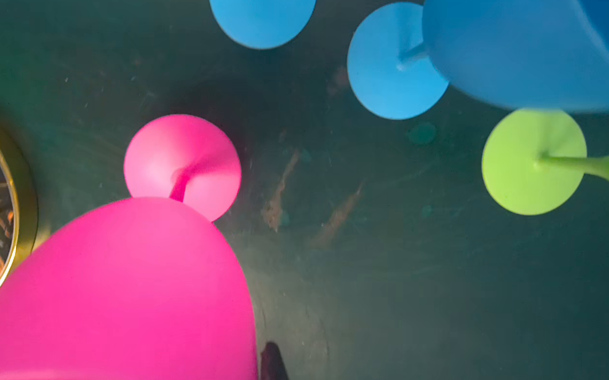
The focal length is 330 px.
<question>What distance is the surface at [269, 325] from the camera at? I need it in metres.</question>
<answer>~0.257 metres</answer>
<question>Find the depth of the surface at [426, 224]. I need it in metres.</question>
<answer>~0.265 metres</answer>
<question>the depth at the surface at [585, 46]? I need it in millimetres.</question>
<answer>~85 millimetres</answer>
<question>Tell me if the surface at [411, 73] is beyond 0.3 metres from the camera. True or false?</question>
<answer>False</answer>
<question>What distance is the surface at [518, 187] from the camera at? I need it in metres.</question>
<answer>~0.270 metres</answer>
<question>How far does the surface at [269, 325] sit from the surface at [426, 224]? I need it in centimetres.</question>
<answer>~13.8 centimetres</answer>
